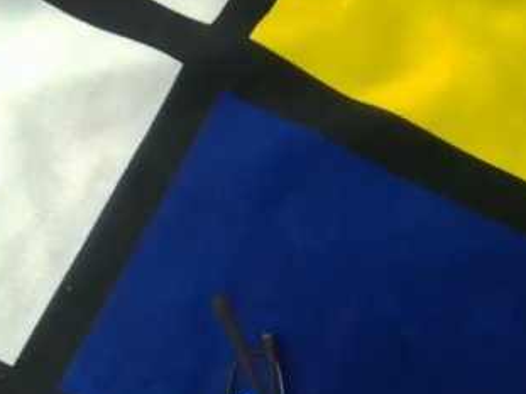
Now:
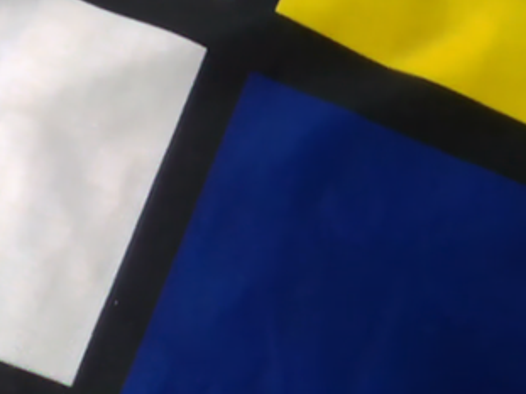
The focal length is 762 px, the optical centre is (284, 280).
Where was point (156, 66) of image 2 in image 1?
[133, 76]
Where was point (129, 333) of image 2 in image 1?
[79, 321]
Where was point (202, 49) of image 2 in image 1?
[178, 65]
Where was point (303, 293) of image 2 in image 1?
[256, 296]
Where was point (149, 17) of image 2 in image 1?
[132, 34]
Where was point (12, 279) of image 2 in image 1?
out of view
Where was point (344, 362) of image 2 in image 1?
[292, 367]
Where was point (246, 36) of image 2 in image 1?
[220, 57]
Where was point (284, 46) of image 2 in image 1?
[255, 70]
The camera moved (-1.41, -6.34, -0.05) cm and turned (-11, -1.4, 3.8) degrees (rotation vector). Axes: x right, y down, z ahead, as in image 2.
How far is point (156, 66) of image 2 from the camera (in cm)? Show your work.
Same point in image 1: (133, 76)
Lens distortion: small
Corrected for the turn = (133, 76) rotated by (11, 1.4, -3.8) degrees = (123, -79)
Parallax in y = -79 - 66 = -145 px
Pixels from centre = -79 - 280 = -359 px
Depth = (focal length · move down - pixels from centre · move ahead) / parallax = (762 · (-6.34) - (-359) · (-0.05)) / (-145) = (-4831.08 - 17.95) / (-145) = -4849.03 / (-145) = 33.4 cm
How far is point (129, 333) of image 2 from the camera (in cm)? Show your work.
Same point in image 1: (79, 321)
Lens distortion: small
Corrected for the turn = (79, 321) rotated by (11, 1.4, -3.8) degrees = (96, 187)
Parallax in y = 187 - 333 = -146 px
Pixels from centre = 187 - 280 = -93 px
Depth = (focal length · move down - pixels from centre · move ahead) / parallax = (762 · (-6.34) - (-93) · (-0.05)) / (-146) = (-4831.08 - 4.65) / (-146) = -4835.73 / (-146) = 33.1 cm
